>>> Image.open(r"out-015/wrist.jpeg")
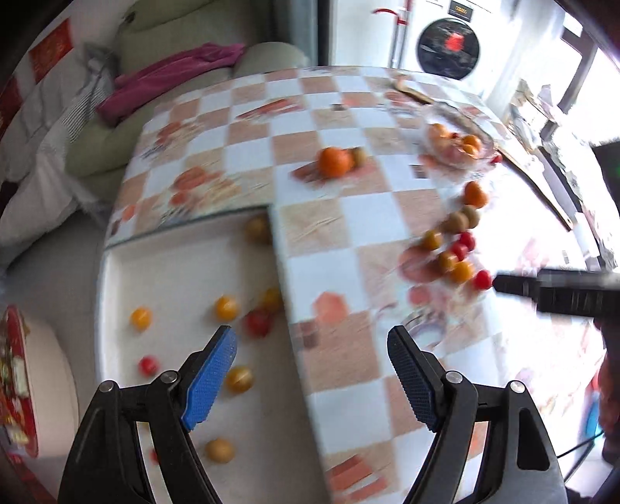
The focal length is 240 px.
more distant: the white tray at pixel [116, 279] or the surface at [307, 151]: the surface at [307, 151]
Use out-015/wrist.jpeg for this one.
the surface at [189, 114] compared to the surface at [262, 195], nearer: the surface at [262, 195]
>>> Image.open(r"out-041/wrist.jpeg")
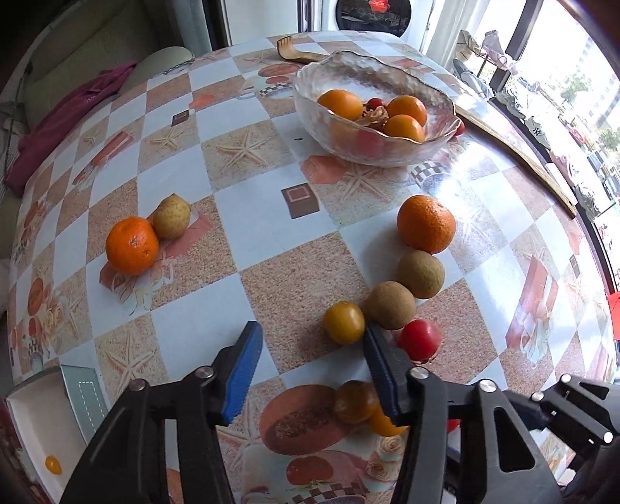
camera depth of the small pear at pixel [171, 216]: 12.5 centimetres
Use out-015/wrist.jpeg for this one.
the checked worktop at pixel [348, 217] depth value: 24.8 centimetres
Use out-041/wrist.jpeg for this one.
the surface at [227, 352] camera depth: 9.1 centimetres
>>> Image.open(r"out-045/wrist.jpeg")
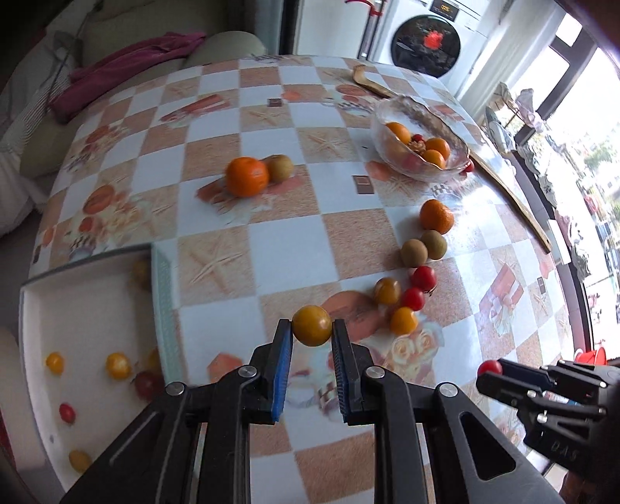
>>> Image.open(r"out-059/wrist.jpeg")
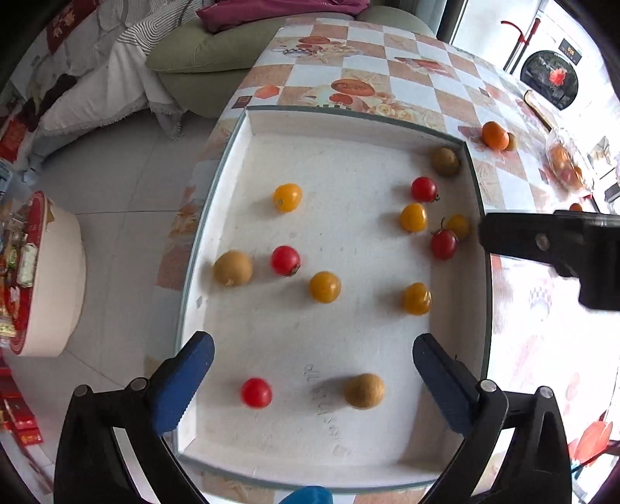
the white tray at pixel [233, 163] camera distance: 17.9 centimetres
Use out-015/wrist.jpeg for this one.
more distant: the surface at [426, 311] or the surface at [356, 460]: the surface at [426, 311]
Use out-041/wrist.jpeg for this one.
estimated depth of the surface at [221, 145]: 17.1 centimetres
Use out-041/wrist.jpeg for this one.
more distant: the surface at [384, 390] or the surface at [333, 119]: the surface at [333, 119]
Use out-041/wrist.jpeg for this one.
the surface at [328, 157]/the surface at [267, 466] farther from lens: the surface at [328, 157]
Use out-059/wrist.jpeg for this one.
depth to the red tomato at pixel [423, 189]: 17.3 centimetres
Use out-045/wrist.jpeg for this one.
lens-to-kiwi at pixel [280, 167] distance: 20.1 centimetres
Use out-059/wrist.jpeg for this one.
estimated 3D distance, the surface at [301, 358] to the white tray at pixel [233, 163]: 16.1 centimetres
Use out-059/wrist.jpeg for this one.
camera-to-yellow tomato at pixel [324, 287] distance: 15.1 centimetres
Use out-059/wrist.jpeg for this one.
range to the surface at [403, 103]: 22.3 centimetres
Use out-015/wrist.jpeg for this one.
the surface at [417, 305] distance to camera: 21.2 centimetres
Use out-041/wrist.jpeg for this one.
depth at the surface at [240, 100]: 19.5 centimetres
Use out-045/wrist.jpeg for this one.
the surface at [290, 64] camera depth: 30.8 centimetres
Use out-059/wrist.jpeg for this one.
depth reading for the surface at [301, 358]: 15.5 centimetres
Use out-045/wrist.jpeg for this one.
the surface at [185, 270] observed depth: 17.8 centimetres
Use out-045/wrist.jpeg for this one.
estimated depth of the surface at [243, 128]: 24.2 centimetres
